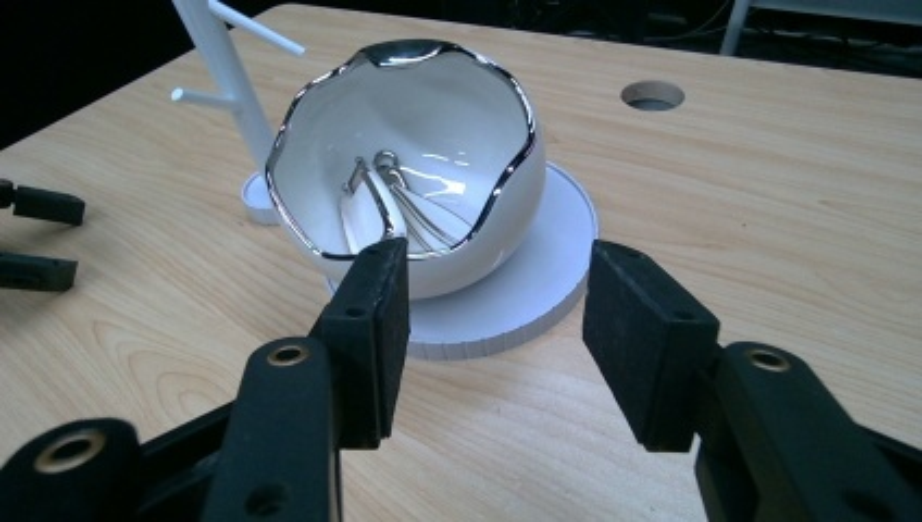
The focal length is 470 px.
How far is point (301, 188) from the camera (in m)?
0.255
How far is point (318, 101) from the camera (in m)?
0.250
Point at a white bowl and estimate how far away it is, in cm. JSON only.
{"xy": [420, 103], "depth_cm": 27.4}
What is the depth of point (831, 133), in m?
0.328
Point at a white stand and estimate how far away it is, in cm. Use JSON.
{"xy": [205, 31], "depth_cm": 25.9}
